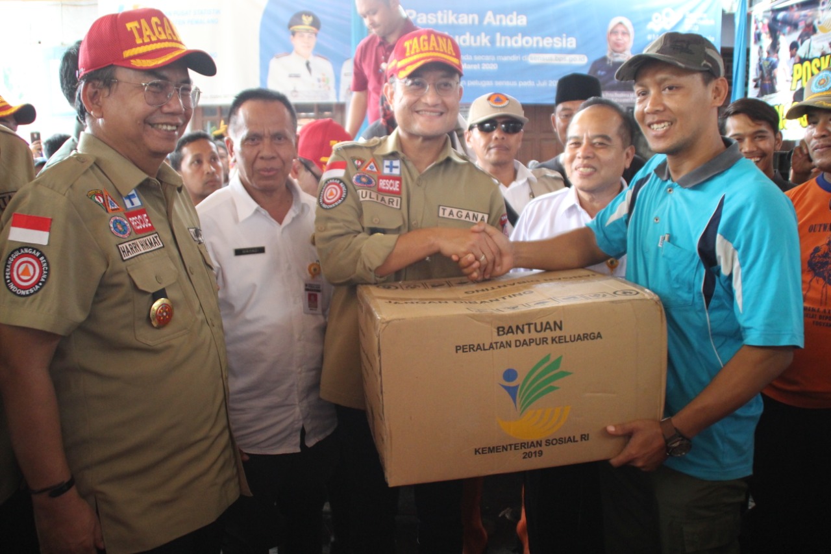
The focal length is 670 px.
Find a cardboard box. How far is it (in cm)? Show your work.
Location: (508, 372)
Endpoints: (365, 390), (665, 349)
Span in pixels = sqrt((665 - 365)^2 + (390 - 349)^2) = 303 px
Physical span ≈ 51.3 cm
Distance = focal length * physical span / span in pixels = 670 * 51.3 / 303 = 113.4 cm
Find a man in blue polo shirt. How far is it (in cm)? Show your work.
Location: (701, 295)
Endpoints: (689, 36), (693, 548)
Span in pixels = sqrt((693 - 689)^2 + (548 - 36)^2) = 512 px
Physical span ≈ 96.2 cm
Distance = focal length * physical span / span in pixels = 670 * 96.2 / 512 = 125.9 cm
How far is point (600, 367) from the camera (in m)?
1.15
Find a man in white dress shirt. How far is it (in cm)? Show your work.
Location: (274, 319)
Endpoints: (251, 89), (294, 551)
Span in pixels = sqrt((294 - 251)^2 + (551 - 89)^2) = 464 px
Physical span ≈ 109.0 cm
Distance = focal length * physical span / span in pixels = 670 * 109.0 / 464 = 157.4 cm
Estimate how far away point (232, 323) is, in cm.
153.3
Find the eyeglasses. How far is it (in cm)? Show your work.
Location: (166, 92)
Endpoints: (110, 82), (198, 98)
Span in pixels = sqrt((198 - 110)^2 + (98 - 82)^2) = 89 px
Physical span ≈ 16.5 cm
Distance = focal length * physical span / span in pixels = 670 * 16.5 / 89 = 124.2 cm
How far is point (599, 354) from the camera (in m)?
1.14
